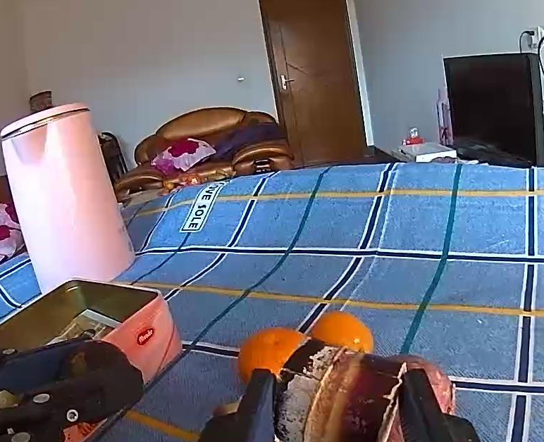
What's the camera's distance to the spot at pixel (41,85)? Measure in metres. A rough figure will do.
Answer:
4.14 metres.
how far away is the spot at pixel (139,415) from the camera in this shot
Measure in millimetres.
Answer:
250 millimetres.
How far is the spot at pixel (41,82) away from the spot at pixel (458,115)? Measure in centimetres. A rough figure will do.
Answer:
420 centimetres.
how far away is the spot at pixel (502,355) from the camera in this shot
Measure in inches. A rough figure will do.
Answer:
9 inches.
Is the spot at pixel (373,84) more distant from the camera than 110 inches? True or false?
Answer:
True.
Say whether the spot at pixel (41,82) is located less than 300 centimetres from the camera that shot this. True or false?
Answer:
False.
